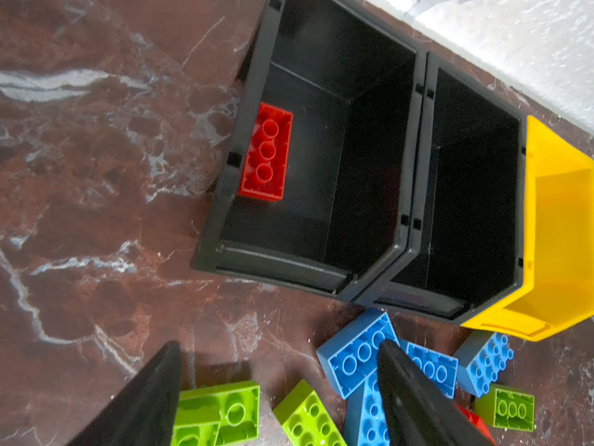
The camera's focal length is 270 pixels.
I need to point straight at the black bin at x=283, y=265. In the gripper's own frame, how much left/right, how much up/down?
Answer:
right 0.3 cm and down 2.4 cm
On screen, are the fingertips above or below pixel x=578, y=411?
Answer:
above
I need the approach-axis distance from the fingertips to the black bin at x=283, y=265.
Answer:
~7.5 cm
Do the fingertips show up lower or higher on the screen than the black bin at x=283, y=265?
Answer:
lower
